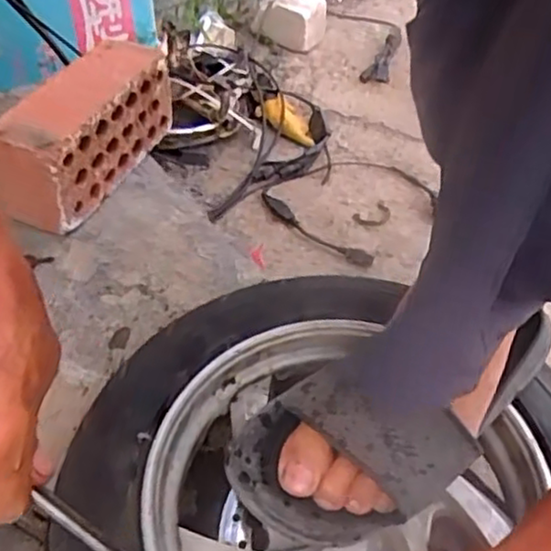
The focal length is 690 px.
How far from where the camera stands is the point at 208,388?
532 millimetres

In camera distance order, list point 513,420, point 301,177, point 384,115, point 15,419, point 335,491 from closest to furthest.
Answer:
point 15,419, point 335,491, point 513,420, point 301,177, point 384,115

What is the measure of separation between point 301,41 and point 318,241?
2.298 feet

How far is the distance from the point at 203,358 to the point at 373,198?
927 mm

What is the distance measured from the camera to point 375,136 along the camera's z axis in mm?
1533

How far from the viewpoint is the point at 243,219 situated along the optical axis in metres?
1.35

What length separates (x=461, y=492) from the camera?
48.8 cm

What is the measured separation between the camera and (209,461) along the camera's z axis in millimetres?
574

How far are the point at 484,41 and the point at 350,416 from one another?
1.107 ft

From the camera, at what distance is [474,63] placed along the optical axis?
589 millimetres

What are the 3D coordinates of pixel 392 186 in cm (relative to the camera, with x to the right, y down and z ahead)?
(24.5, -18.6, 142.6)

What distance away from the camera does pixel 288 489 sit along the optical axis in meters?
0.43

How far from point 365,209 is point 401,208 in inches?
3.10

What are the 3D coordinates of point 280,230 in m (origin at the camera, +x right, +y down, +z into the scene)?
(0.011, -0.087, 1.333)

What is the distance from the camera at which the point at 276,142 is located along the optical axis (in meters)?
1.49

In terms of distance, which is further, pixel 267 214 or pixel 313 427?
pixel 267 214

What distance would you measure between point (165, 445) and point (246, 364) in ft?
0.30

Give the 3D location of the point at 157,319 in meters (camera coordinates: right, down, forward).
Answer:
(-0.113, 0.041, 0.671)

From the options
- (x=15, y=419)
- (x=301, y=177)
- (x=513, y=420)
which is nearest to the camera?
(x=15, y=419)

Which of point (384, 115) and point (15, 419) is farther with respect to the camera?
point (384, 115)

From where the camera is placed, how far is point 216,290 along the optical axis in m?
0.70

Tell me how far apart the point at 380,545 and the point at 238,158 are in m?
1.11

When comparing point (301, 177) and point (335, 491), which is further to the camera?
point (301, 177)
